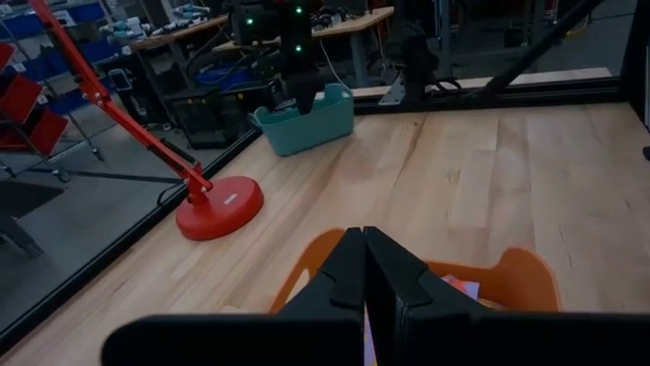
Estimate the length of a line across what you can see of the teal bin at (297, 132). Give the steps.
Actual size ≈ 18.4 cm
Opposite edges: (265, 134), (352, 105)
Apparent size = sqrt((352 - 265)^2 + (134 - 105)^2) = 92 px
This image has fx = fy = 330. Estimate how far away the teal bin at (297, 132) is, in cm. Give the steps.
Depth = focal length * actual size / apparent size = 330 * 18.4 / 92 = 66.0 cm
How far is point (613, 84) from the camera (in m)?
0.580
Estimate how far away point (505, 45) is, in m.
2.658
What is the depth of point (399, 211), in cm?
45.9
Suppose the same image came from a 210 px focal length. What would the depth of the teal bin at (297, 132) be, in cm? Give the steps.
Depth = focal length * actual size / apparent size = 210 * 18.4 / 92 = 42.0 cm
